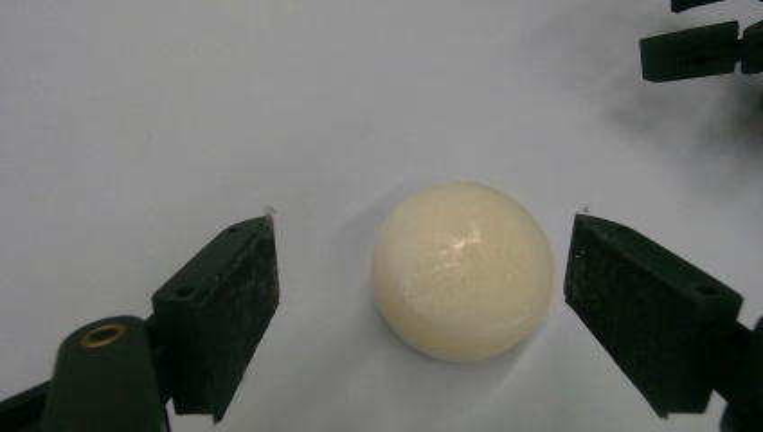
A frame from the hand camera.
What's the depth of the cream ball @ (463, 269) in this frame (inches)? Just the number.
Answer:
5.2
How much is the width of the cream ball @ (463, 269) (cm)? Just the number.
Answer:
6.4
